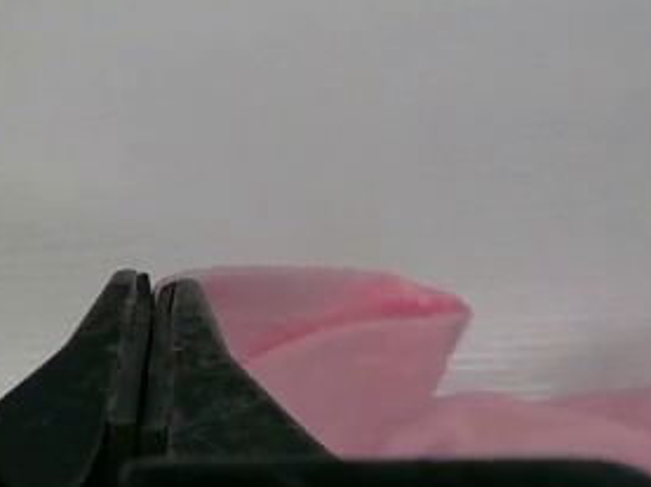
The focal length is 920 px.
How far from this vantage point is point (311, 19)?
415 millimetres

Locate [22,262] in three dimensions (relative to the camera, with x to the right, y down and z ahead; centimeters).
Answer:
(-12.4, 0.8, 36.5)

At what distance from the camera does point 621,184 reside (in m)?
0.417

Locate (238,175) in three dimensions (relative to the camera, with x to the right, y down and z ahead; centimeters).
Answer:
(-3.8, -2.9, 39.0)

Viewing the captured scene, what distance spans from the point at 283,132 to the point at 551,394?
15.3 centimetres

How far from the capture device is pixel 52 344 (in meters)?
0.358

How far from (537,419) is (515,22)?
178 millimetres

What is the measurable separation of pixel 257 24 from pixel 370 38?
0.051 m

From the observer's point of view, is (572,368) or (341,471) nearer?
(341,471)

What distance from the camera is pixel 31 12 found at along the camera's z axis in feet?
1.293

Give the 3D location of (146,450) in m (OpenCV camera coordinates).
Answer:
(-0.016, 0.018, 0.080)

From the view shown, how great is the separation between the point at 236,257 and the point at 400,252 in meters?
0.069

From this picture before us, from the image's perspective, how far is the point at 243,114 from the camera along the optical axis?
398mm

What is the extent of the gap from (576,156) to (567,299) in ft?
0.212

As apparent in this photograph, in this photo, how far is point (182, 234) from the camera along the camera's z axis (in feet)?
1.243

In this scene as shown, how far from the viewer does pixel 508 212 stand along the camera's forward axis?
40.5 centimetres

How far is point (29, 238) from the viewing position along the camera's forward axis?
1.206 feet

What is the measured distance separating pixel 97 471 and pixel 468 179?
0.346 metres

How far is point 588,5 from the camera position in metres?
0.440
